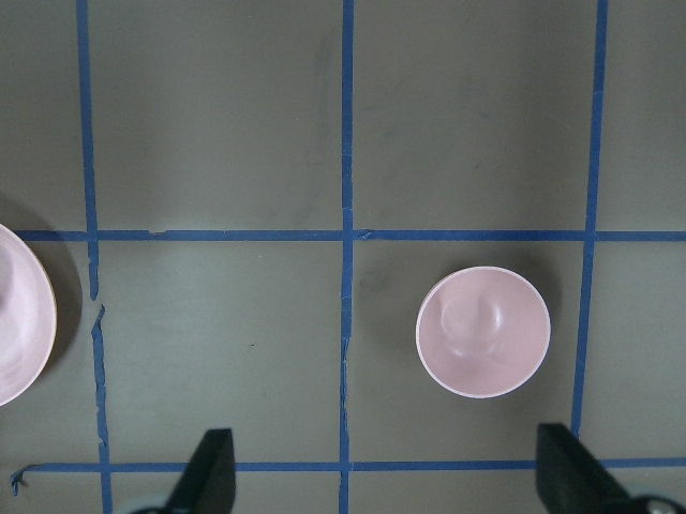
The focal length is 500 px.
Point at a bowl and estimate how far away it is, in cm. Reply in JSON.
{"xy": [485, 318], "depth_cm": 49.2}
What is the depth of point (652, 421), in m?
0.516
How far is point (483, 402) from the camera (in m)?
0.512
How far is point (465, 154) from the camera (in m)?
0.474
